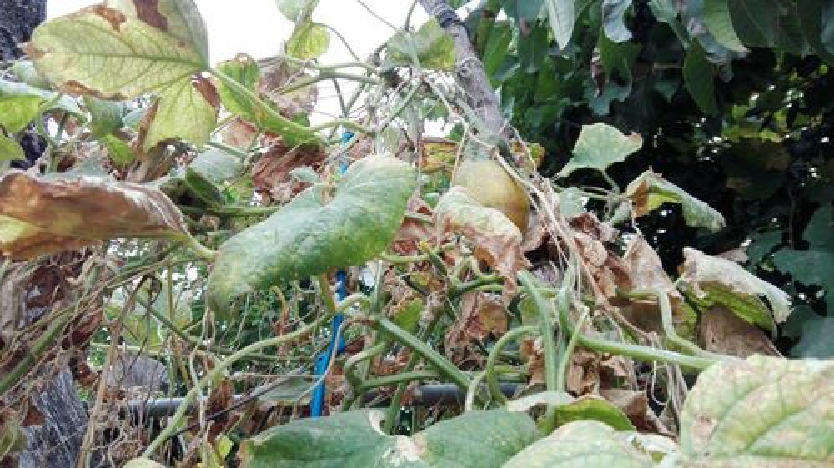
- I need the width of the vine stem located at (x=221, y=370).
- around 0.01 meters
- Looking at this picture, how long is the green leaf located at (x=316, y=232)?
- around 0.19 meters
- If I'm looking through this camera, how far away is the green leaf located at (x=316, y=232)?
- around 1.13 meters
